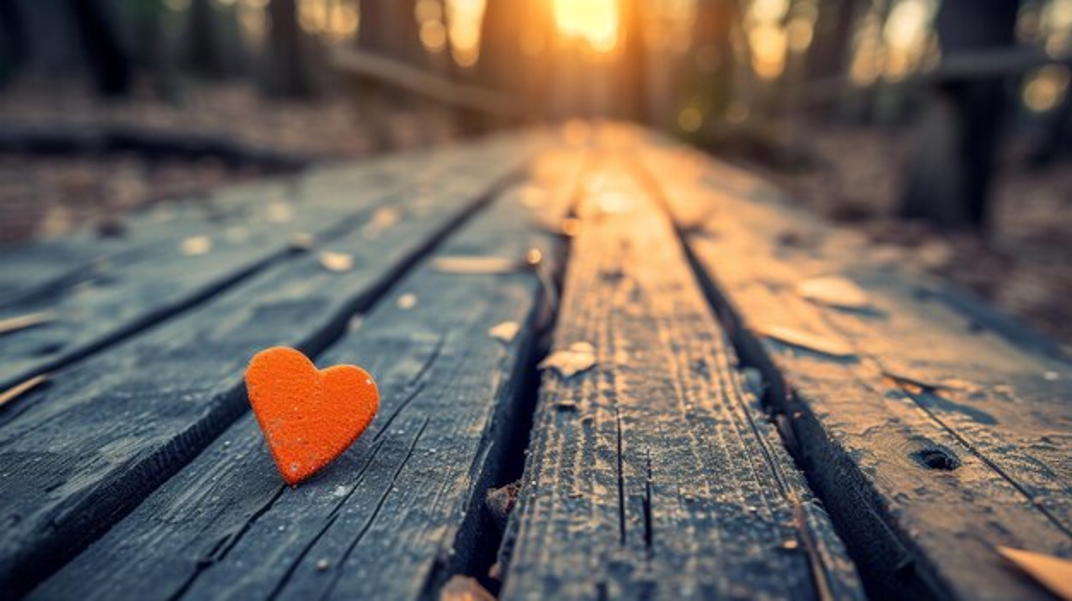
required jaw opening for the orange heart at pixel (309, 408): 4 cm
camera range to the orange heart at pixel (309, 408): 22 cm
